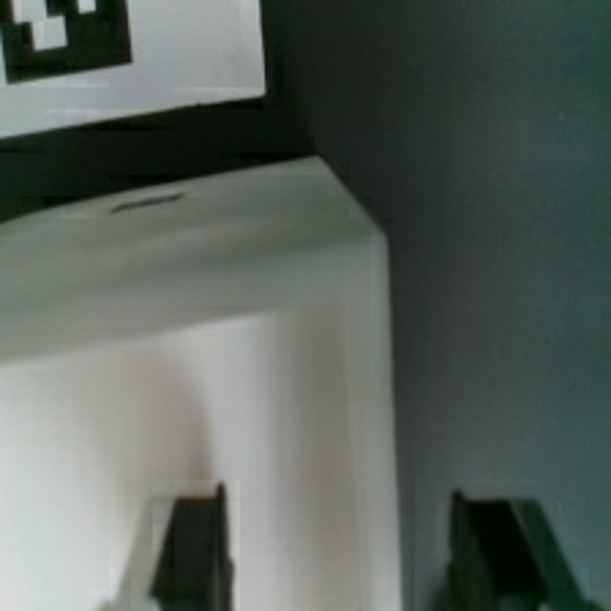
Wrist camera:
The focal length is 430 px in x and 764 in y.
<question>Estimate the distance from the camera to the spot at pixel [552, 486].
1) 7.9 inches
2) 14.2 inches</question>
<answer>1)</answer>
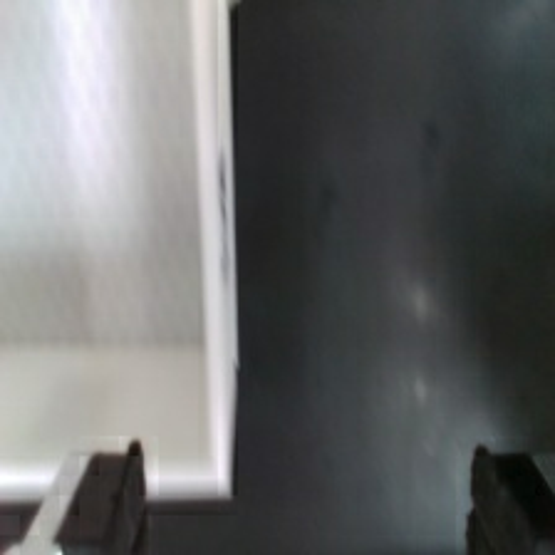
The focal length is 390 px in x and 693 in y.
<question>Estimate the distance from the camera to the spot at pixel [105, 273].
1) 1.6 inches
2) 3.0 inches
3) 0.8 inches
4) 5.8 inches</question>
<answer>4)</answer>
